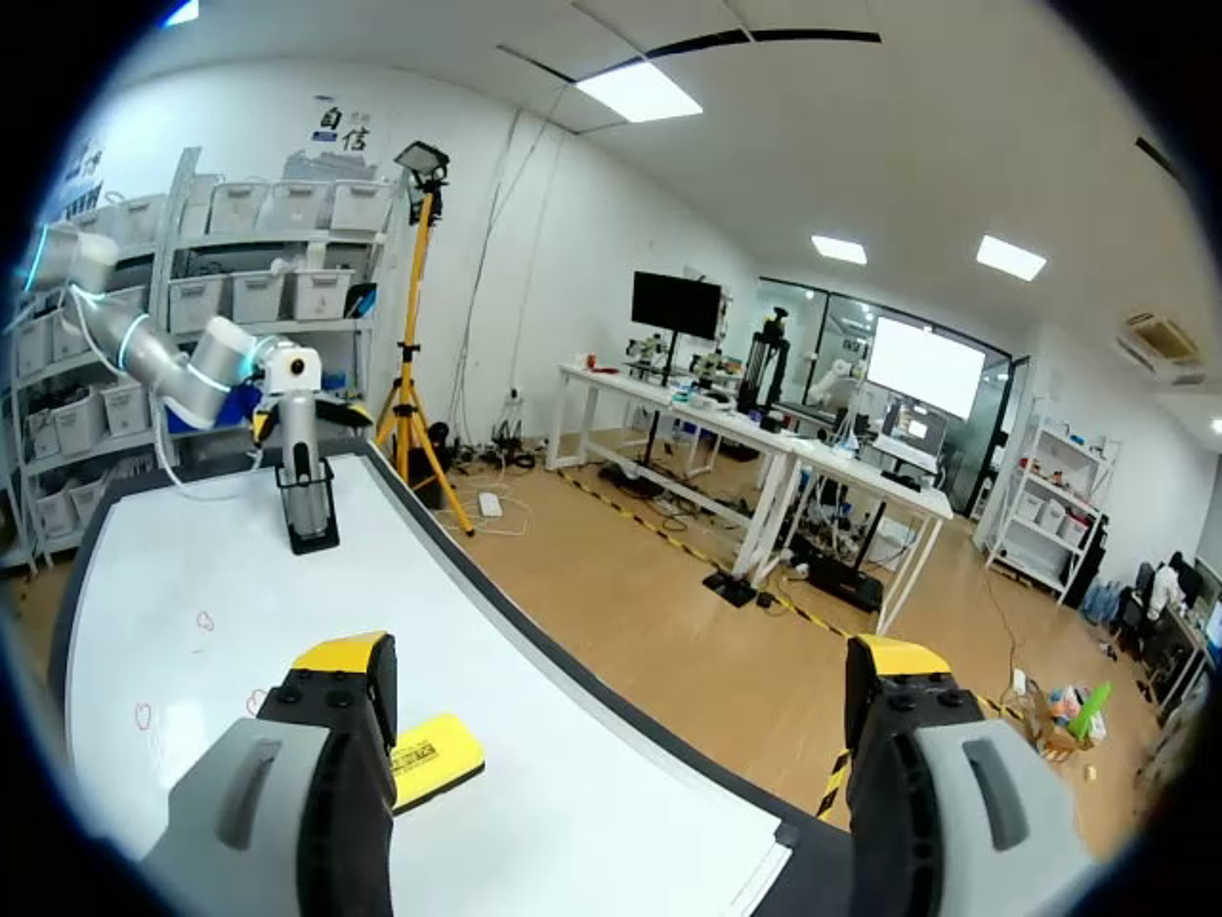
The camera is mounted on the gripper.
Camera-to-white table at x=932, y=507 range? 1292 millimetres
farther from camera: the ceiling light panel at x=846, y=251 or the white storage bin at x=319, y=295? the ceiling light panel
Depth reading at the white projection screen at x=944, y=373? 1457 millimetres
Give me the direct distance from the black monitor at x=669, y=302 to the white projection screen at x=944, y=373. 1695 millimetres
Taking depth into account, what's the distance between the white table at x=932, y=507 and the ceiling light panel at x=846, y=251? 3654 millimetres
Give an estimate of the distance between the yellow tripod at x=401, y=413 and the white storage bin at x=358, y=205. 1002 millimetres
